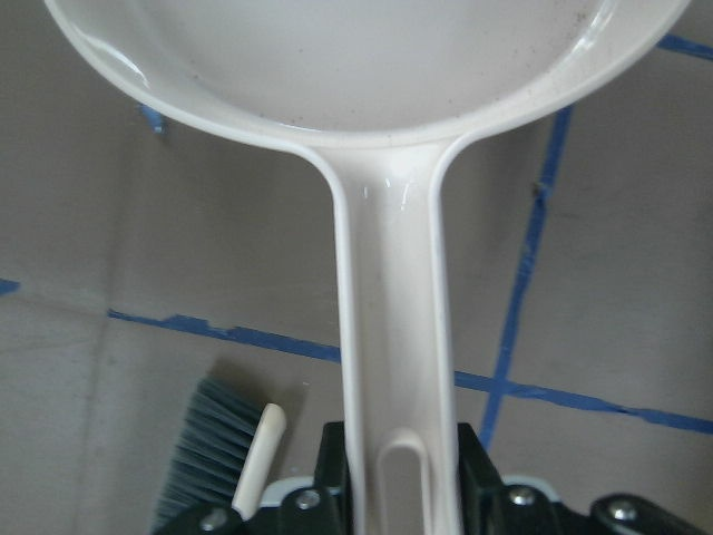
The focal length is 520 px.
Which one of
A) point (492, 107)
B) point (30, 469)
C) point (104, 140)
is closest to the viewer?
point (492, 107)

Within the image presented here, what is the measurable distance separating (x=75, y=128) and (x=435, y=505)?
0.266 metres

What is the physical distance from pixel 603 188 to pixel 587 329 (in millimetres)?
85

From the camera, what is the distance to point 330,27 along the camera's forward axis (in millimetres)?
190

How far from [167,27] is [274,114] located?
47mm

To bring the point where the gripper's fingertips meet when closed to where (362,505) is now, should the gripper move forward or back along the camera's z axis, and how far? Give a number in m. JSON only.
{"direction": "back", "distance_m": 0.027}

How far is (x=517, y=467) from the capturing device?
0.323 metres

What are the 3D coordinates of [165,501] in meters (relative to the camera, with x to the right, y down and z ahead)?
(-0.116, 0.140, 0.311)

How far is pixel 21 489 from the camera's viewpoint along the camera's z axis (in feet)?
1.003

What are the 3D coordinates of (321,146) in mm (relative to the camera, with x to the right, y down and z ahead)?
(-11, -35, 151)

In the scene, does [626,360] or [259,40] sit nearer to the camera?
[259,40]

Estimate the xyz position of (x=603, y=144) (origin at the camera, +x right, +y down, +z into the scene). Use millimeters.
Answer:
(142, -72, 301)

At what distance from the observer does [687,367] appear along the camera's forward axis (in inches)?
12.69

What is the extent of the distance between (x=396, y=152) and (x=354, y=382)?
6.8 centimetres

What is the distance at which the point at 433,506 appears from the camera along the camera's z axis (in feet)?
0.455

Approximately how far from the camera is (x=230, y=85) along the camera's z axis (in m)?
0.189

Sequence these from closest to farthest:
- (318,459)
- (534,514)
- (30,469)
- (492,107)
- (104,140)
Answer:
(534,514), (318,459), (492,107), (104,140), (30,469)

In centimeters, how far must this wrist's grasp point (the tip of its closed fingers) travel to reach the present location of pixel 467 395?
16.6

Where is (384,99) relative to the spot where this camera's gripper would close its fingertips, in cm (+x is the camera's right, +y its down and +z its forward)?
(-0.2, -11.9, 2.9)

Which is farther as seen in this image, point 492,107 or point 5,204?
point 5,204

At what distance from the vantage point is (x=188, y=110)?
5.99 inches

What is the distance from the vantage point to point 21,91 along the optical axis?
278 mm

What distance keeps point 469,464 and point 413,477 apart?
21 millimetres

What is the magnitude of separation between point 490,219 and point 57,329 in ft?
0.844

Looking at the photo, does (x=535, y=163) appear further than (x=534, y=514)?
Yes

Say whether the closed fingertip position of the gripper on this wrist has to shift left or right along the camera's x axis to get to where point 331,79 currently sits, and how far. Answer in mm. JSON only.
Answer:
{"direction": "left", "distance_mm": 22}

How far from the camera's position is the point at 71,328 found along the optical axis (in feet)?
0.970
